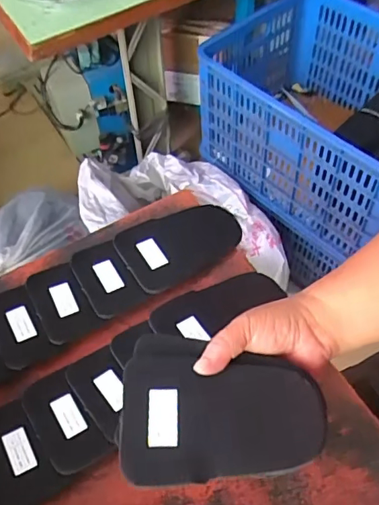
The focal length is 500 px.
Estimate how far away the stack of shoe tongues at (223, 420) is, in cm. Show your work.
Endpoints: (121, 410), (326, 410)
Real size ~ 15.1 cm
Size in pixels = 326 - 121 = 205 px
Distance from the camera = focal length * real size / size in pixels = 500 * 15.1 / 205 = 36.8 cm
